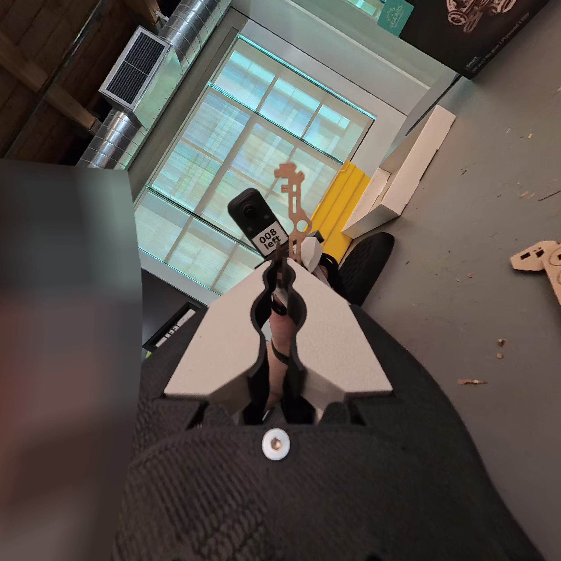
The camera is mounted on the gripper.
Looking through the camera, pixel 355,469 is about 4.7 centimeters away.
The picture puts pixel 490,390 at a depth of 10.8 centimeters.
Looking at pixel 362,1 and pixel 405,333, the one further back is pixel 362,1.
